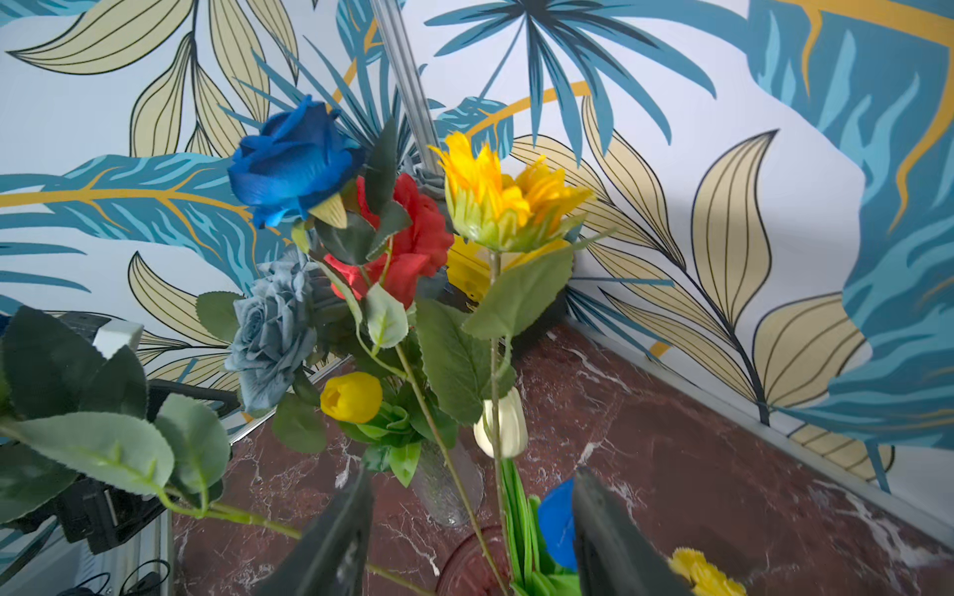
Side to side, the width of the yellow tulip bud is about 4.1cm.
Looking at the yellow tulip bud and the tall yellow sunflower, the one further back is the yellow tulip bud.
